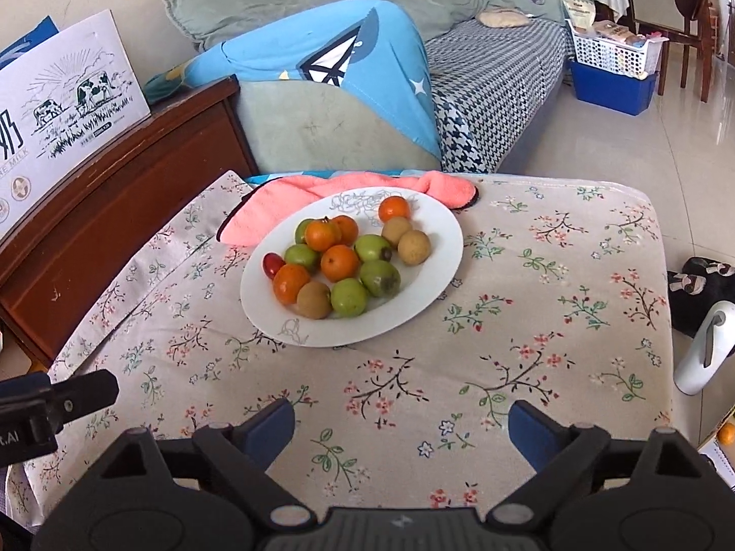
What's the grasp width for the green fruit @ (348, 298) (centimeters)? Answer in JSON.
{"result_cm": 2.8}

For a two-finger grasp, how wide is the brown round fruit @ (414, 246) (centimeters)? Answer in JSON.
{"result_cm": 2.9}

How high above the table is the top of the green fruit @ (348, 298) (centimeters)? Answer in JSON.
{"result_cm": 3.1}

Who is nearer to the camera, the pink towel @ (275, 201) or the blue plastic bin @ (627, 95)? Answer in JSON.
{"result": "pink towel"}

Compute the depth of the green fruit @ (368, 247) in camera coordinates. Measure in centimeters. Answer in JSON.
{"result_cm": 30.9}

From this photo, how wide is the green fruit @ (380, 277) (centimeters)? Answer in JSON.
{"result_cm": 3.2}

